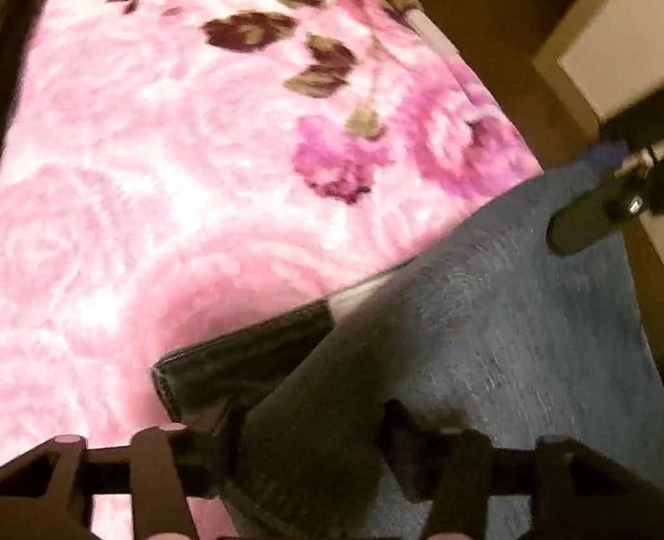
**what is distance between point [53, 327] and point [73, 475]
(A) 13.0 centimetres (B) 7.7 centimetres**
A

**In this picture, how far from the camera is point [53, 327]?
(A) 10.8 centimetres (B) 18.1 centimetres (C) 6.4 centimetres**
B

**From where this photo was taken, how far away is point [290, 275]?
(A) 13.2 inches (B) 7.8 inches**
B

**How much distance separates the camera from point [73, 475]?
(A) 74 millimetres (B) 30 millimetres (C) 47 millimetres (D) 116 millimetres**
A

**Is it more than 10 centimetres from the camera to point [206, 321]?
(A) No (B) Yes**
B

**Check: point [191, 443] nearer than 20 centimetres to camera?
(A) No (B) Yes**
B

